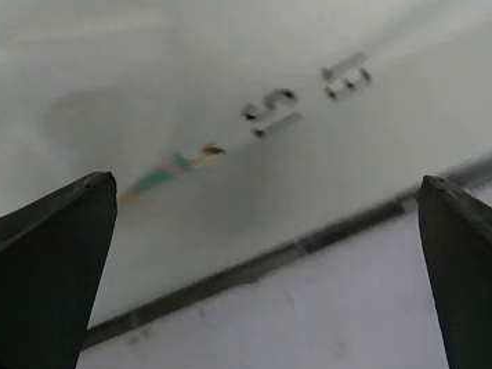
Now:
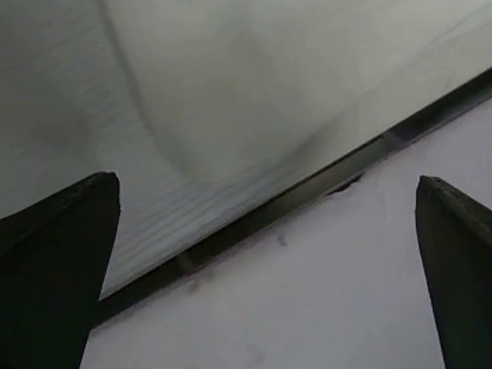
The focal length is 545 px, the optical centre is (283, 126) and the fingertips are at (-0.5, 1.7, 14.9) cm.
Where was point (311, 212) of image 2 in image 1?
[228, 297]
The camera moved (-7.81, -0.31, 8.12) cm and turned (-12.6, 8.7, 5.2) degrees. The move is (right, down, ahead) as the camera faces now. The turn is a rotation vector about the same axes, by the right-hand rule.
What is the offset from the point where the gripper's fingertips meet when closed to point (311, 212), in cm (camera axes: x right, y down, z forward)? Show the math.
In image 1: (228, 297)
Lens distortion: small
With the camera's turn undone = (228, 297) rotated by (12.6, -8.7, -5.2) degrees = (157, 182)
Parallax in x = 157 - 311 = -154 px
Pixels from centre = 157 - 283 = -126 px
Depth = (focal length * move right - pixels from centre * move ahead) / parallax = (545 * (-7.81) - (-126) * 8.12) / (-154) = (-4256.45 - (-1023.12)) / (-154) = -3233.33 / (-154) = 21.0 cm
Right of the camera = (x - centre x) * depth / focal length = (311 - 283) * 21.0 / 545 = 1.1 cm
Down from the camera = (y - centre y) * depth / focal length = (212 - 126) * 21.0 / 545 = 3.3 cm
Offset = (right, down, depth) - fingertips = (1.1, 3.3, 21.0) - (-0.5, 1.7, 14.9) = (1.6, 1.6, 6.1) cm
Would closing now pinch that exact spot? no
